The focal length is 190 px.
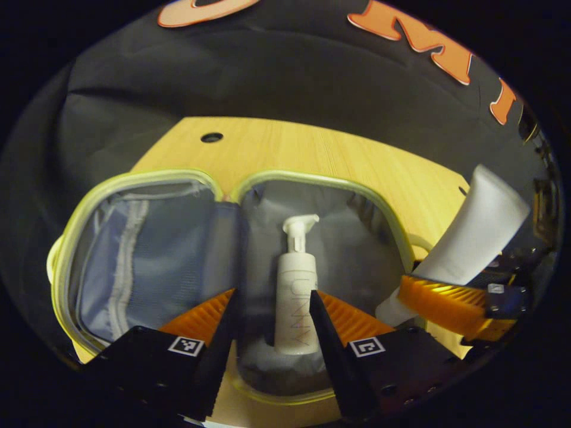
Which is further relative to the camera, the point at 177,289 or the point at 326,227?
the point at 326,227

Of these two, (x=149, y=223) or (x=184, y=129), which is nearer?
(x=149, y=223)

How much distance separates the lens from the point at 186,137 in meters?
0.385

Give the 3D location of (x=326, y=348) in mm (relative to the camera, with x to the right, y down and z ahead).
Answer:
(23, 82, 77)

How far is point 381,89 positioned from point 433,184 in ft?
1.136

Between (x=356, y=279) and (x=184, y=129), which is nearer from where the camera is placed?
(x=356, y=279)

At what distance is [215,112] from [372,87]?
0.428 metres

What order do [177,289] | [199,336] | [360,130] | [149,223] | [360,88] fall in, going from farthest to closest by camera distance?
1. [360,130]
2. [360,88]
3. [149,223]
4. [177,289]
5. [199,336]

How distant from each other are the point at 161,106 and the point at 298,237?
21.65 inches

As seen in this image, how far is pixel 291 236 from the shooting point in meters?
0.207

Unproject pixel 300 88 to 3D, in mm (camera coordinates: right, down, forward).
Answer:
(41, -351, 372)

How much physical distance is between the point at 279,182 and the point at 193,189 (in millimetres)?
114

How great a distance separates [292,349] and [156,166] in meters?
0.409

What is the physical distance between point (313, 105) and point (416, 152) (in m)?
0.418

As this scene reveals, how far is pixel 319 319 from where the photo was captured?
102 mm

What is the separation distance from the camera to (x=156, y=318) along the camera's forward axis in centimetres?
11.9

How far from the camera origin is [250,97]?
39.6 cm

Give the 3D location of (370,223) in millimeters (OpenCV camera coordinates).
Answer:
(122, 14, 255)

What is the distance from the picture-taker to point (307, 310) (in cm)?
14.6

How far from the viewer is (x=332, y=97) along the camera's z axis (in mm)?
390

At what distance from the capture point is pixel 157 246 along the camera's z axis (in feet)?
0.559

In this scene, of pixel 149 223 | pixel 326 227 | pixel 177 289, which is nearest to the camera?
pixel 177 289

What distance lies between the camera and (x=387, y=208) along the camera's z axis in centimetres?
23.2
